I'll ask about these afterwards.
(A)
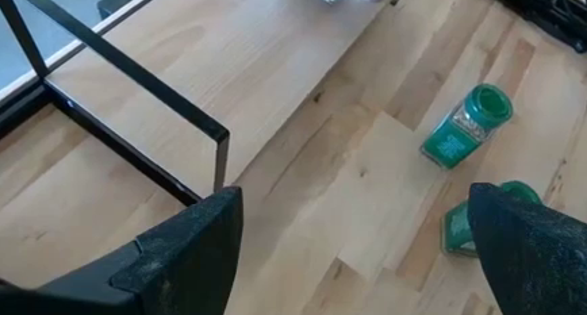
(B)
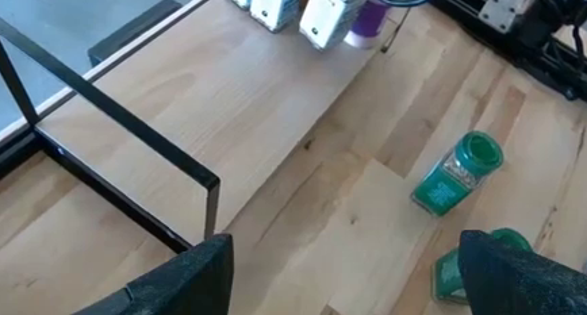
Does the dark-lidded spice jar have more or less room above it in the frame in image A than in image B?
Less.
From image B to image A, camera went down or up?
Down.
